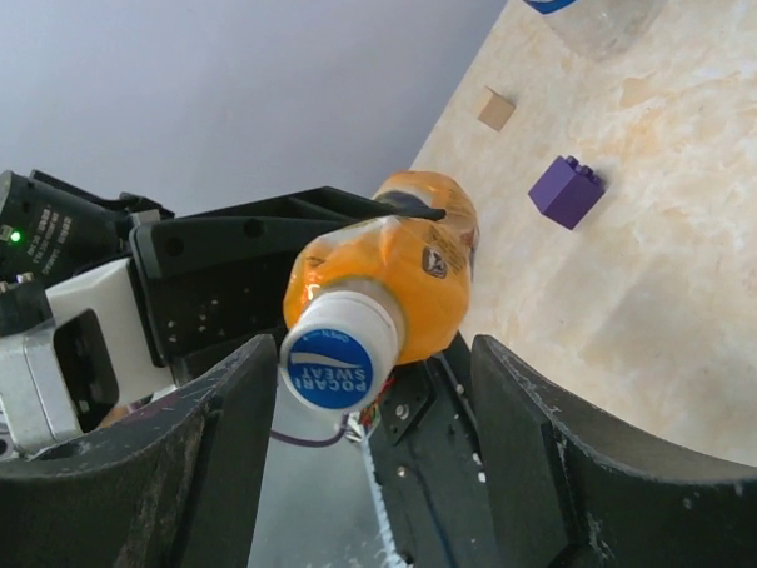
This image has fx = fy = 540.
If you pull the bottle located at <593, 1> toward the centre of the photo, on which side of it are you, right or left?
left
Tearing strips off a print of this image starting at its top, which of the bottle located at <593, 1> or the purple cube located at <567, 189> is torn away first?
the bottle
Sweeping a ruler's edge top-to-bottom across the picture, which object does it meet first, the bottle located at <593, 1> or the purple cube located at <567, 189>?
the bottle
After a pan to centre the bottle located at <593, 1> that goes twice as far as needed, on which side of centre does the bottle located at <593, 1> end up, left or right?
left
